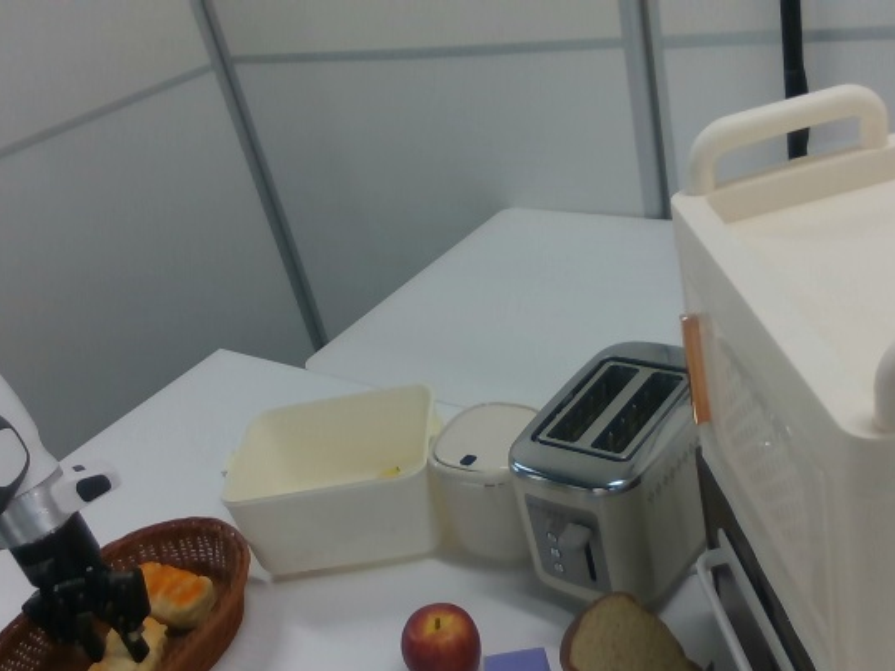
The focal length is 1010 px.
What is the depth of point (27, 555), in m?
0.999
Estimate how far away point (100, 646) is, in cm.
110.0
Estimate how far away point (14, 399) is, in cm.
98.0
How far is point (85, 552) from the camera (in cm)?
102.6
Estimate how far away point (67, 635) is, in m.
1.082
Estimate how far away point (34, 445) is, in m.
0.990
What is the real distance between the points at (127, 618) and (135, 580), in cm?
4.6
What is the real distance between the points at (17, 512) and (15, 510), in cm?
0.2
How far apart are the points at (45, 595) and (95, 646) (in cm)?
8.3
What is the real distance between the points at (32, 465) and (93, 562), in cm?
12.2
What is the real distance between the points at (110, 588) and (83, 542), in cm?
6.3
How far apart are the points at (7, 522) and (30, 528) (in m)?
0.022
